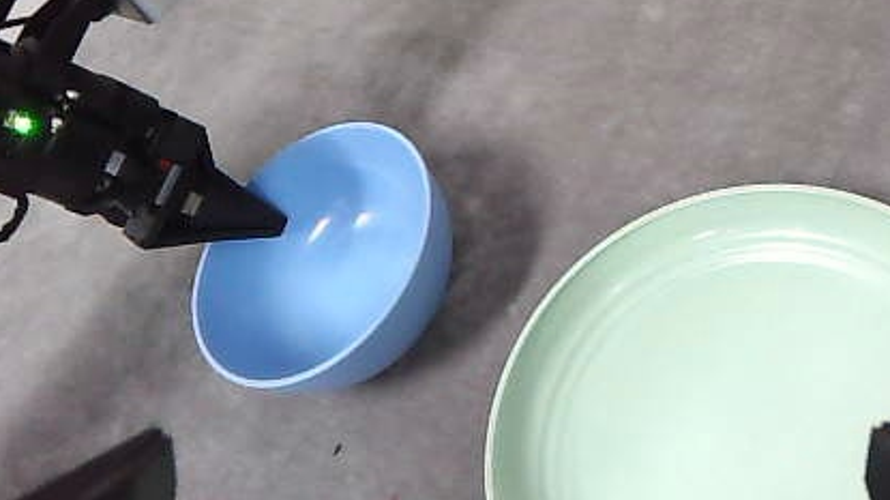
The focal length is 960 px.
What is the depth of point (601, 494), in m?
0.37
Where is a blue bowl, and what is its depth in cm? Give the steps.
Position in the image: (312, 307)
Endpoints: (249, 385), (411, 145)
Apparent size = √((411 - 249)² + (385 - 145)²) = 290 px
Physical size ≈ 13.2 cm
Depth = focal length × physical size / apparent size = 960 × 13.2 / 290 = 43.7 cm
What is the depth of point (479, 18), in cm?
55.8
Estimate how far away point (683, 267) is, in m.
0.40
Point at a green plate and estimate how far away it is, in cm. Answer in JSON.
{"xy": [698, 387], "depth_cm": 37.8}
